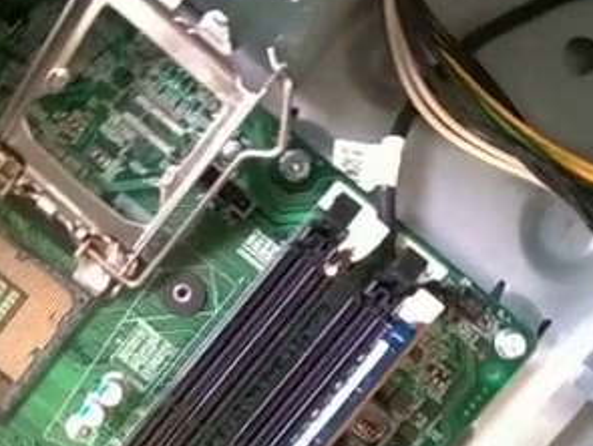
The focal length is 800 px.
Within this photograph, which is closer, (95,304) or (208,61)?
(208,61)

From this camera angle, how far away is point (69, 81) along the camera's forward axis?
201mm

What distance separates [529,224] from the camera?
22.1 centimetres

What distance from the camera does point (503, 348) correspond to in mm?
208

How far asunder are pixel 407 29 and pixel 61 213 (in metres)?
0.095

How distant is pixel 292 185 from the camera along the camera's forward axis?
8.09 inches

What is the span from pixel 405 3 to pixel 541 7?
0.148ft

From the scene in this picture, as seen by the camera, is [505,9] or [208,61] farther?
[505,9]

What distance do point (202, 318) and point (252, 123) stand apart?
5.2 cm

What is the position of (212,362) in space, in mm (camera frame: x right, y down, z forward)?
(-22, 36, 199)

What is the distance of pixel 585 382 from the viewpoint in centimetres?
20.4

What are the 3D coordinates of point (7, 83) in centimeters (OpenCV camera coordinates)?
(-7.4, -3.6, 20.0)

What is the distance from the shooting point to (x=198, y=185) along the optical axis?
0.194 metres

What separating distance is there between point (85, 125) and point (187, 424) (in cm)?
8.1

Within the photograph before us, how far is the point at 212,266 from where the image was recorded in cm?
20.4

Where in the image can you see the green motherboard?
(83, 364)

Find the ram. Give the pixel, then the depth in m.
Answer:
(338, 388), 0.197 m

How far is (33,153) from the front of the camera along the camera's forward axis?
0.635ft
